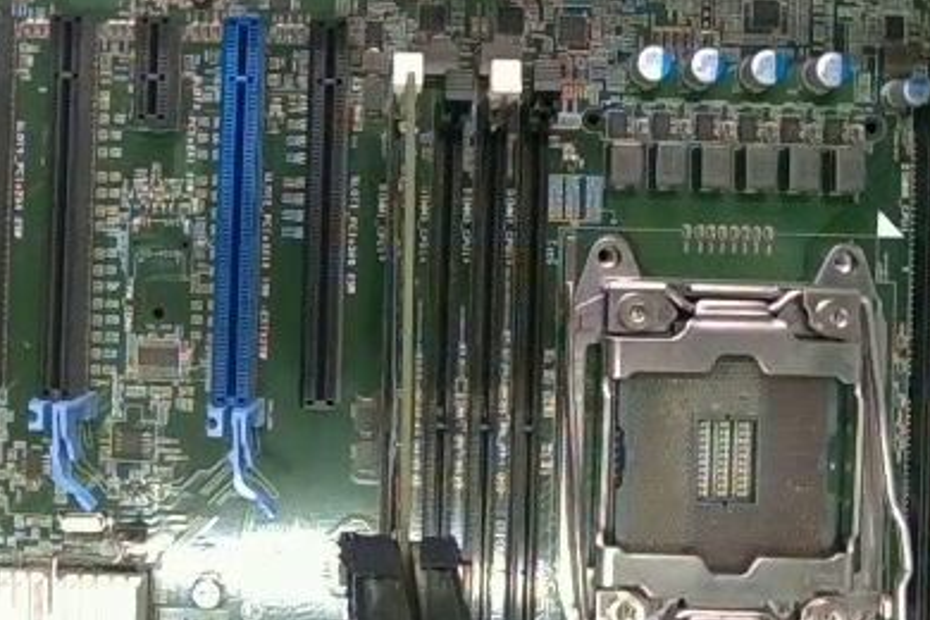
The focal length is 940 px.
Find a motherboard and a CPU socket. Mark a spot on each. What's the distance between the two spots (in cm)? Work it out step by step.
Motherboard: pixel (566, 208), depth ~ 22.3 cm
CPU socket: pixel (730, 511), depth ~ 21.8 cm
Offset in the image plane ~ 8.0 cm
Depth offset = 22.3 - 21.8 = 0.5 cm
Straight-line distance = sqrt(offset in the image plane**2 + depth offset**2) = sqrt(8.0**2 + 0.5**2) = 8.0 cm
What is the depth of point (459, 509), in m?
0.22
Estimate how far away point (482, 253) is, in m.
0.22
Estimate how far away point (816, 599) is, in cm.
21.6
